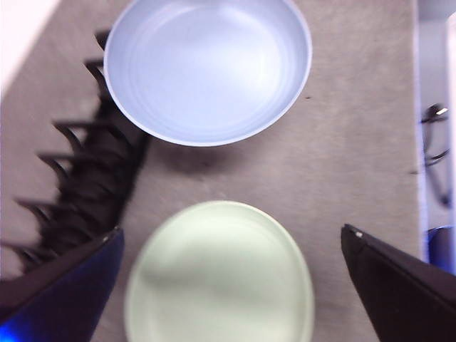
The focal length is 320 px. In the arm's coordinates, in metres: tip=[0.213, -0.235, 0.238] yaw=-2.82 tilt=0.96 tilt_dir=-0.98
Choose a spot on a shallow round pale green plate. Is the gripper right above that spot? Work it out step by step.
Shallow round pale green plate: at (221, 276)
Where the gripper would land: (320, 314)
Offset right in the image ≈ -0.099 m
Offset up in the image ≈ 0.042 m
Image right, in the arm's axes = (cos(yaw), sin(yaw)) = (cos(-2.82), sin(-2.82)) = (-0.949, -0.316)
Image up, in the arm's axes = (-sin(yaw), cos(yaw)) = (0.316, -0.949)
Move = offset right × image right + offset up × image up = -0.099 × (-0.949, -0.316) + 0.042 × (0.316, -0.949) = (0.107, -0.009) m
Goal = tip + move = (0.213, -0.235) + (0.107, -0.009) = (0.320, -0.244) m
Length of the move = √(0.107² + (-0.009)²) = 0.107 m
Lined up (within 0.02 m)? 0.107 ≥ 0.02, so no
